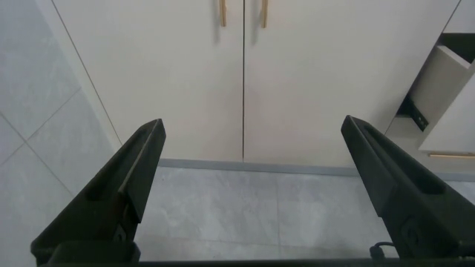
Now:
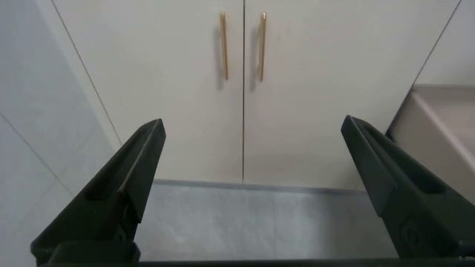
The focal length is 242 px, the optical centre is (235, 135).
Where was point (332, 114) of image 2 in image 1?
[343, 74]
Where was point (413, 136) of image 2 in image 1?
[438, 95]
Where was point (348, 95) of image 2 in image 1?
[363, 48]
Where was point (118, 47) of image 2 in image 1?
out of view
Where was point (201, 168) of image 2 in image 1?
[196, 144]
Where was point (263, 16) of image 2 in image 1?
out of view
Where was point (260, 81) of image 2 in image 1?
[261, 29]
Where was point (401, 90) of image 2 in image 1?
[425, 41]
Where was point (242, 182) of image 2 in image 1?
[242, 160]
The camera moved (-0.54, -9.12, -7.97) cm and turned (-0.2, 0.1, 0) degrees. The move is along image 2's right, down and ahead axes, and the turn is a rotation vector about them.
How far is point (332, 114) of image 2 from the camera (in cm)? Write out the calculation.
Same point in image 1: (343, 74)
Lens distortion: small
Corrected for the turn = (343, 74) rotated by (0.2, -0.1, 0) degrees = (343, 73)
Disparity in y = 73 - 114 = -41 px
Pixels from centre = 73 - 135 = -62 px
Depth = (focal length * move down - pixels from centre * move ahead) / disparity = (242 * (-9.12) - (-62) * (-7.97)) / (-41) = (-2207.04 - 494.14) / (-41) = -2701.18 / (-41) = 65.9 cm
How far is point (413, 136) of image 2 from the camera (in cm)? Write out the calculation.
Same point in image 1: (438, 95)
Lens distortion: too large to triangulate
Depth ~ 59.6 cm
